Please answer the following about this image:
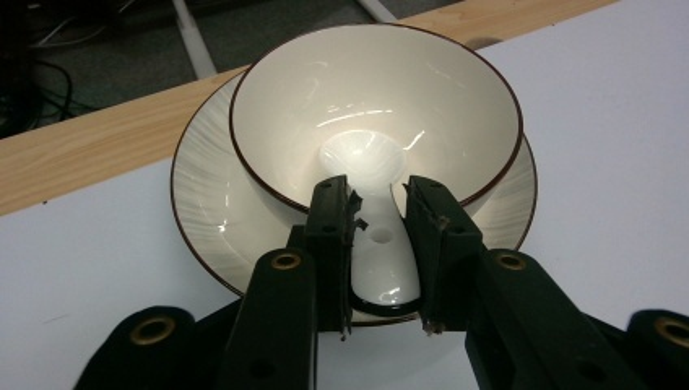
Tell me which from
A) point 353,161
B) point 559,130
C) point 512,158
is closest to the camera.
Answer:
point 512,158

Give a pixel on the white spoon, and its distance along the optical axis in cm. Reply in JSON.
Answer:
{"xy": [377, 244], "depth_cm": 9.7}

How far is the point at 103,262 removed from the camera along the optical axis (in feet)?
0.590

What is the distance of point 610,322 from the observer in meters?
0.161

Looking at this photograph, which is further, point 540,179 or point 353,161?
point 540,179

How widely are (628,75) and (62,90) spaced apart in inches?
62.23

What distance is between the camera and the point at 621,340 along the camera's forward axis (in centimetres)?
6.2

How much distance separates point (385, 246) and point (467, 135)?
9.0cm

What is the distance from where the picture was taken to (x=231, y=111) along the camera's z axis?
136mm

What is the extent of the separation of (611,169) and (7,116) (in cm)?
156.5

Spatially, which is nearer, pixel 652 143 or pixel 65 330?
pixel 65 330

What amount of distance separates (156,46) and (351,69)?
59.86 inches

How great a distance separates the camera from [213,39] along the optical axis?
1411mm

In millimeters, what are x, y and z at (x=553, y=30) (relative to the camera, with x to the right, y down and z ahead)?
(177, -140, 296)

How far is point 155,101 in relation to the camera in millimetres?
280

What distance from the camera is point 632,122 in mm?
235

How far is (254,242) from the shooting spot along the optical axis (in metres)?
0.174

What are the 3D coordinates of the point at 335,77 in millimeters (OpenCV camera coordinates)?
(-5, -59, 176)
